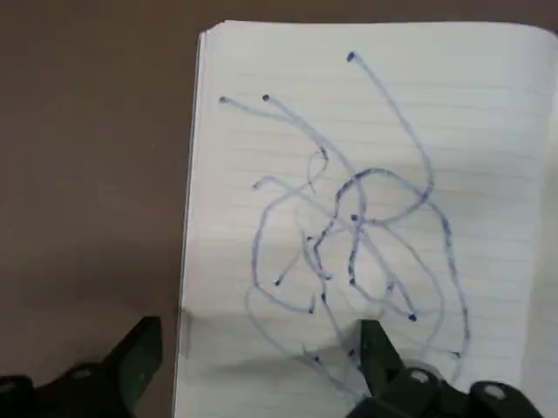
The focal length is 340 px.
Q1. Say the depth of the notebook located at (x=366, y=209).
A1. approximately 5.4 inches

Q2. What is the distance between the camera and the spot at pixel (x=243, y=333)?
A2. approximately 5.9 inches

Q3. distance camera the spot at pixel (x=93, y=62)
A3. approximately 6.1 inches

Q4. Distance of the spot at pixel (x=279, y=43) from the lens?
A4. approximately 5.5 inches

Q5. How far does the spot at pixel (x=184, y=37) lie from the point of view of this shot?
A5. approximately 5.9 inches

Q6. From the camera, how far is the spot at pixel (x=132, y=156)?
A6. approximately 6.1 inches

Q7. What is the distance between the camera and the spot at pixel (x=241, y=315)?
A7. approximately 5.9 inches

